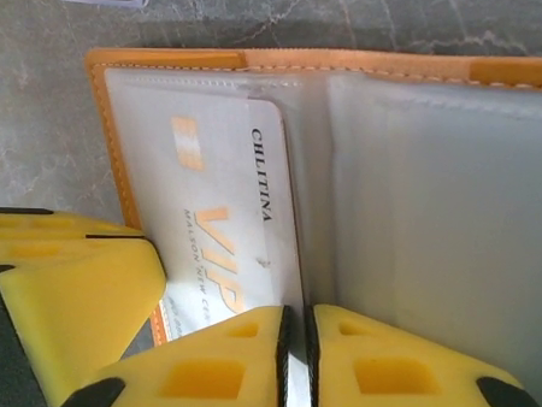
In this image, is the grey pocket at pixel x=511, y=225 less than 10cm from the tips of the fingers? (yes/no) Yes.
